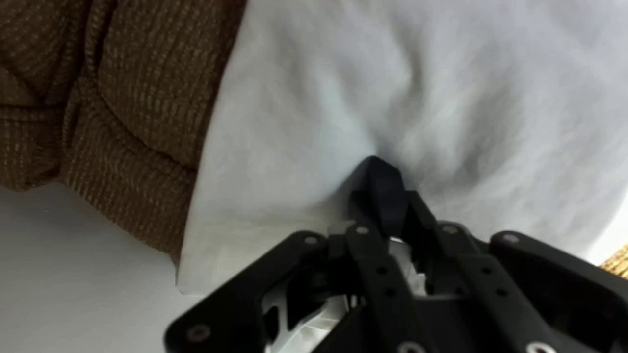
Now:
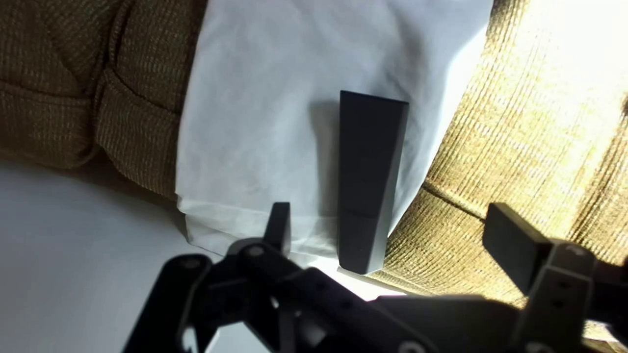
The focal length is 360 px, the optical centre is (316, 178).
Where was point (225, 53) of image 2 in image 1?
[282, 99]
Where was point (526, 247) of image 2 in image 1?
on the gripper
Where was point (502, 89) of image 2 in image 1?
out of view
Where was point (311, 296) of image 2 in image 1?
on the gripper
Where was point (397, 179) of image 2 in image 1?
hidden
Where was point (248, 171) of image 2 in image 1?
hidden
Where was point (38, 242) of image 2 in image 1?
out of view
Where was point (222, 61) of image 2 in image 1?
[274, 111]
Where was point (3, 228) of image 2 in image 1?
out of view
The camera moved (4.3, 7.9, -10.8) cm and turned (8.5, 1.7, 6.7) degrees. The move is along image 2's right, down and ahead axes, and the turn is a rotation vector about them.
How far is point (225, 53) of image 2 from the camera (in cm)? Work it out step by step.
In image 1: (282, 99)
Lens distortion: small
With the camera's turn undone = (282, 99) rotated by (-8.5, -1.7, -6.7) degrees = (266, 158)
Shift in y = 158 − 53 = 105 px
Pixels from centre = 158 − 178 = -20 px
Depth = (focal length × move down − pixels from centre × move ahead) / shift = (360 × 7.9 − (-20) × (-10.8)) / 105 = (2844 − 216) / 105 = 2628 / 105 = 25.0 cm
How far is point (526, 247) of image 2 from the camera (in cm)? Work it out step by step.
In image 1: it moves with the camera, so can't triangulate
Depth ≈ 12.8 cm
